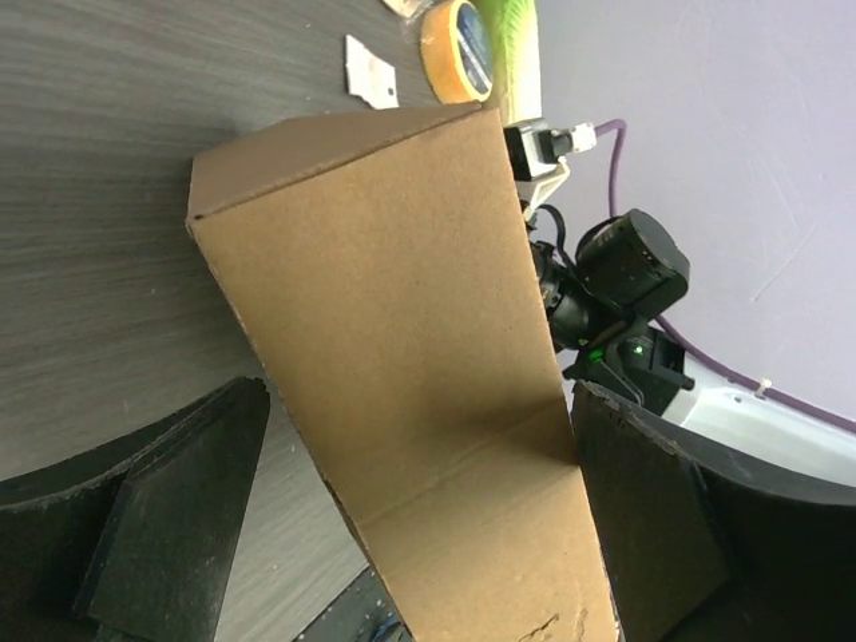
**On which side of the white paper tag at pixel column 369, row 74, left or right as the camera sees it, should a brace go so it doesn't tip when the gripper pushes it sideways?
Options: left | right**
left

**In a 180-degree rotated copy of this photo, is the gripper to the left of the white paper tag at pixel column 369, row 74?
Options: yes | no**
yes

